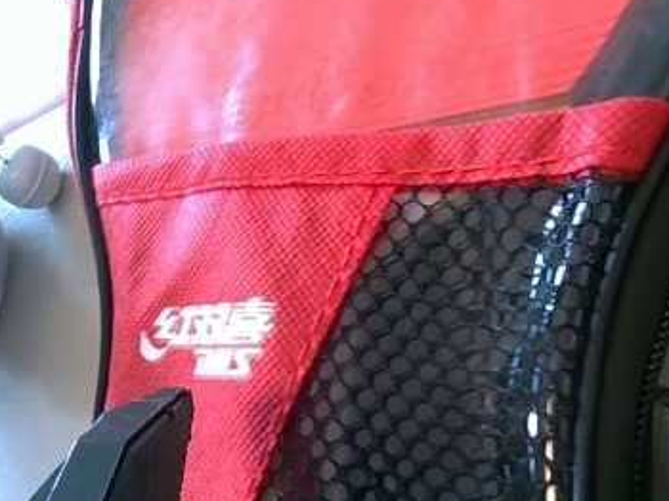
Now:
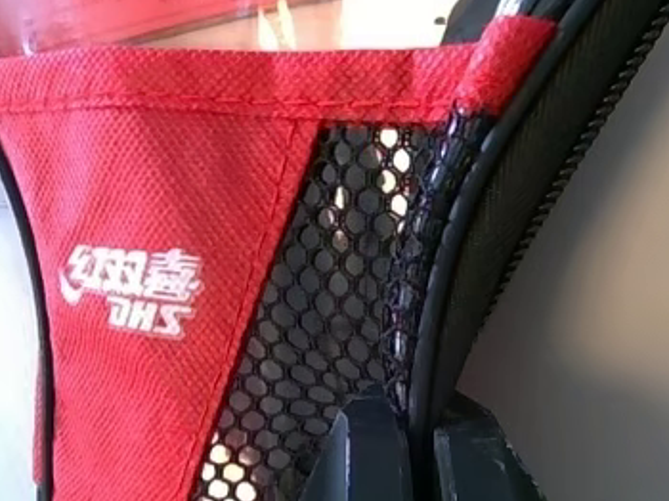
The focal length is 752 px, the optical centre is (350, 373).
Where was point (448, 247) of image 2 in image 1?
moved
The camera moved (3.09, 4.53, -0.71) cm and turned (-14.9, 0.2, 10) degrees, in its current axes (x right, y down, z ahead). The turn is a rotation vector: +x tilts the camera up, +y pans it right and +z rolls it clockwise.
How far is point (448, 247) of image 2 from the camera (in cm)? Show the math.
Match in image 1: it moved, so can't triangulate
Estimated depth ≈ 10.3 cm
